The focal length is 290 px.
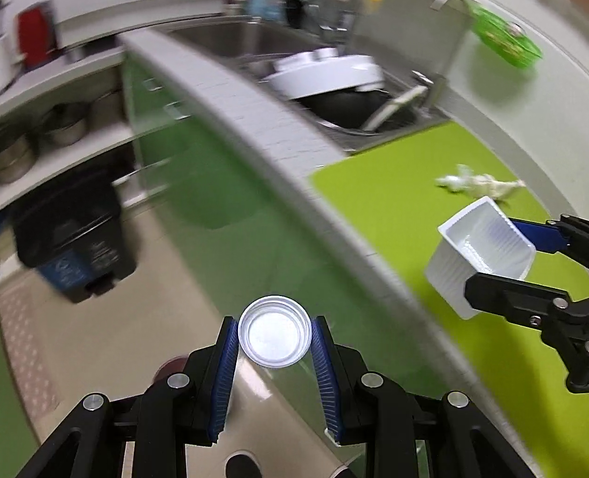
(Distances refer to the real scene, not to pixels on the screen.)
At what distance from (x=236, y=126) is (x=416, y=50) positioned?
1.839ft

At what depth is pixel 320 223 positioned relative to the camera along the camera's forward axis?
0.293m

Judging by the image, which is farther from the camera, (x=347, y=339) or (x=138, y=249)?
(x=138, y=249)

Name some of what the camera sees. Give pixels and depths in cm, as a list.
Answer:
- small cup (275, 337): 12.0 cm

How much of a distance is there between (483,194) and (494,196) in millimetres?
18

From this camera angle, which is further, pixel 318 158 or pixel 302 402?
pixel 302 402

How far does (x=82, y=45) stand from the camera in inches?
20.25

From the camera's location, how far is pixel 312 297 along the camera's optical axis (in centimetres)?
40.7

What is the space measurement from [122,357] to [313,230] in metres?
0.921

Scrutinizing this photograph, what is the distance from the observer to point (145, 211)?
3.943 ft

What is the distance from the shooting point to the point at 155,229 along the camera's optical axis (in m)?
1.163

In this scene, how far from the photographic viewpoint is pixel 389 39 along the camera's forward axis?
1.965ft

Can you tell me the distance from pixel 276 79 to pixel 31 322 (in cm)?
124.5

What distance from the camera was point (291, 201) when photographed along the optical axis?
0.319 metres

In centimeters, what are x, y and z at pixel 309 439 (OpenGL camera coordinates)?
(6.4, -68.2, -80.4)

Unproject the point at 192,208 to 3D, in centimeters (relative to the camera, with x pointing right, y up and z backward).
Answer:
(-25.5, 7.9, -68.3)

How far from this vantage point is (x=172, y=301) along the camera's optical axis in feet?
3.271

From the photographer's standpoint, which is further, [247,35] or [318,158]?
[247,35]
